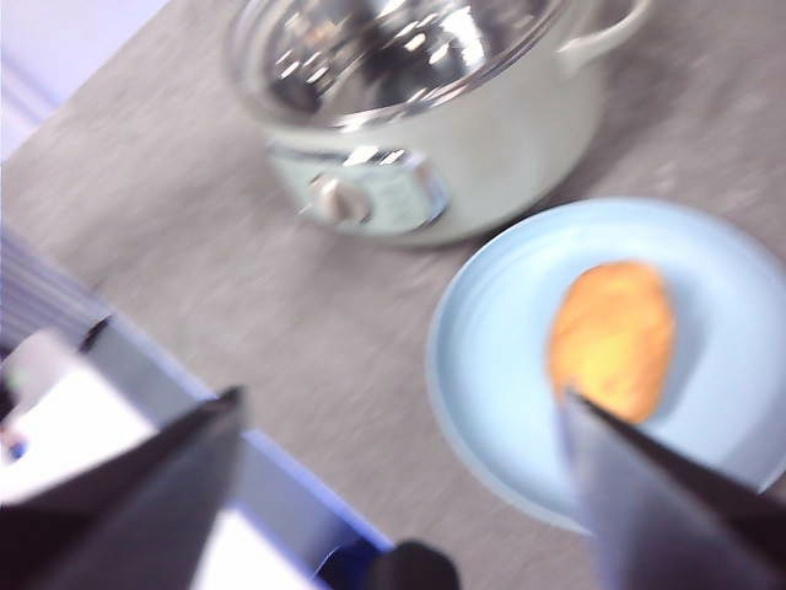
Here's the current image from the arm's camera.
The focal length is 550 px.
If this photo is mirrored horizontally, which side of the lid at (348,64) will the potato be on, left or right? -> left
Quick one, camera's view: which side of the lid is closer to the gripper, right or left? -> right
If you stood facing the lens, would the knob be on your right compared to the potato? -> yes
Which side edge of the image, left or right, would the plate at (719,414) reach if pushed sideways along the longest route out? -> left
